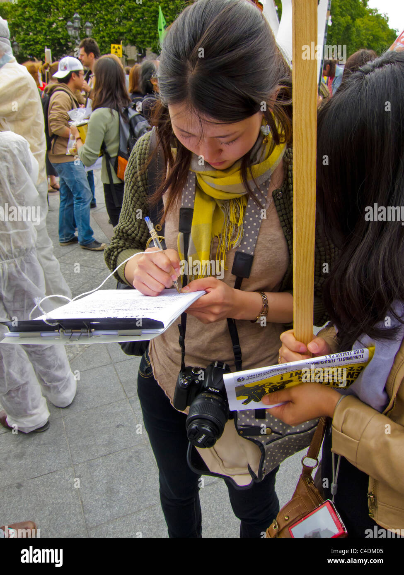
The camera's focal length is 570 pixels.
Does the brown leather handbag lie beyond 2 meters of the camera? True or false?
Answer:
False.
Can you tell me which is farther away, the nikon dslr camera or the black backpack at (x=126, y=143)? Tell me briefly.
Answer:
The black backpack is the more distant one.
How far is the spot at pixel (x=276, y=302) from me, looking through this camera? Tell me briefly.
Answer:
Somewhere near 1.035 meters.
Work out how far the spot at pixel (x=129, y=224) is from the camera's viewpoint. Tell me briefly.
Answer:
1.175 meters.
